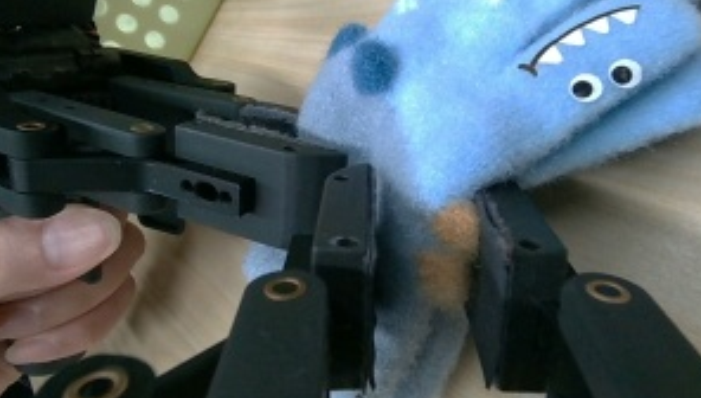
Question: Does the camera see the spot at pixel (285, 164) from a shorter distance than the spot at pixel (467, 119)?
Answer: No

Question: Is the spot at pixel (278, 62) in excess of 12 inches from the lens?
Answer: No

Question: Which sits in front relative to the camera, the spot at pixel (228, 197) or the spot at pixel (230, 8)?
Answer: spot at pixel (228, 197)

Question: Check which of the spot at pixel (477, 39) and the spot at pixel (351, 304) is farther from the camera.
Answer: spot at pixel (477, 39)

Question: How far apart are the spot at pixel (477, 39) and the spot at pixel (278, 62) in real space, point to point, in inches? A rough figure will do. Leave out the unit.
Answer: 6

